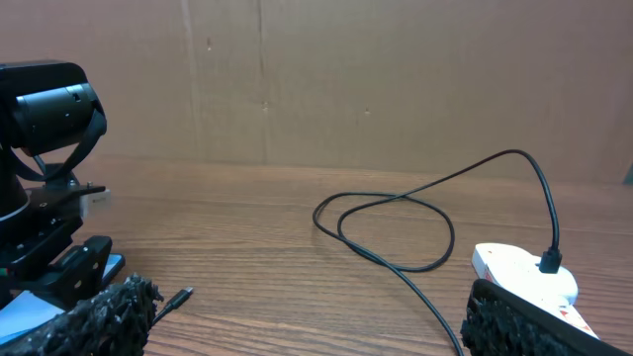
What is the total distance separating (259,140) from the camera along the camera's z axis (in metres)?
0.64

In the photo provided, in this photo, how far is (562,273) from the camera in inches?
11.82

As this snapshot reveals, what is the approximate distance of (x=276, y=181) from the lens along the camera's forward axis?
580mm

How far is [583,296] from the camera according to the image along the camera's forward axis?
1.097 ft

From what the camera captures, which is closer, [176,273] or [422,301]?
[422,301]

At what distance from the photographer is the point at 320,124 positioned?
0.61 metres

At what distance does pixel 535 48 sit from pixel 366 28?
273mm

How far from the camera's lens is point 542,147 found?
0.57 metres

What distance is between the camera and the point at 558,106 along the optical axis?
53.9cm

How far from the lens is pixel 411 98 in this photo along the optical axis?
56.7 cm

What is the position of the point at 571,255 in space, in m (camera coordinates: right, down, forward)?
(0.319, 0.098, 0.394)

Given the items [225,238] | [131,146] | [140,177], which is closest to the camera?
[225,238]

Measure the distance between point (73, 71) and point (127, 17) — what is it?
0.41 metres

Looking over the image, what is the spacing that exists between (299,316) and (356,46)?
43.6cm

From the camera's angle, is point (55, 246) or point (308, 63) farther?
point (308, 63)

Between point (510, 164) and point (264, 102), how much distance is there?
1.550 ft

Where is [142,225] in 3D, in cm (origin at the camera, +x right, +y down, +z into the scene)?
(-24.2, 7.0, 45.2)
